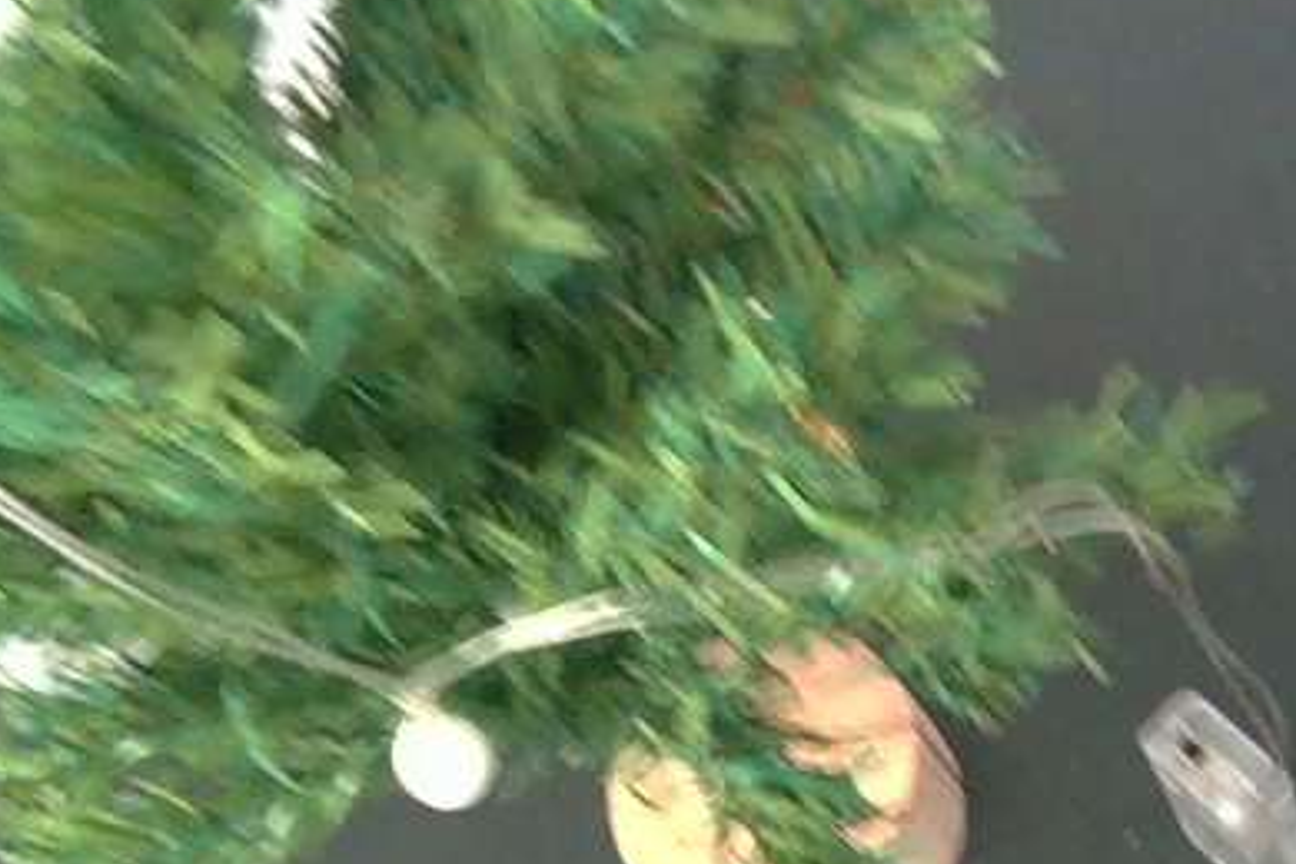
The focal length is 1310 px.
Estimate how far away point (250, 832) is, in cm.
23.7
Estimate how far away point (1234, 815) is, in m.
0.290
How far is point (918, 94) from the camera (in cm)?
21.5
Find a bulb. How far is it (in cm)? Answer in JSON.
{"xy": [440, 752], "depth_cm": 21.8}
